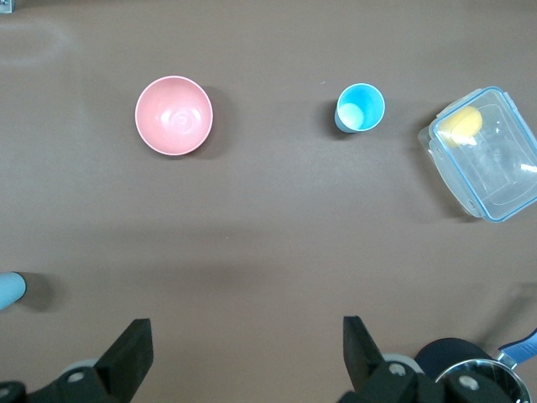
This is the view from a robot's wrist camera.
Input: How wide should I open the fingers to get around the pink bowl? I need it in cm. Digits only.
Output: 13.0
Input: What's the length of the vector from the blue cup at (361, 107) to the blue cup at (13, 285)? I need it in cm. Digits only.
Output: 71.1
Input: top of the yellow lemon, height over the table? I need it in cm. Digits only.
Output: 6.8
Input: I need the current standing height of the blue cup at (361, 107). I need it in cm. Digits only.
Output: 6.2
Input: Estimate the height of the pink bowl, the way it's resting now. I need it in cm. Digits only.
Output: 4.1
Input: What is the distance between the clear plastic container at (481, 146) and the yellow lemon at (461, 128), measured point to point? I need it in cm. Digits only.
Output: 4.8
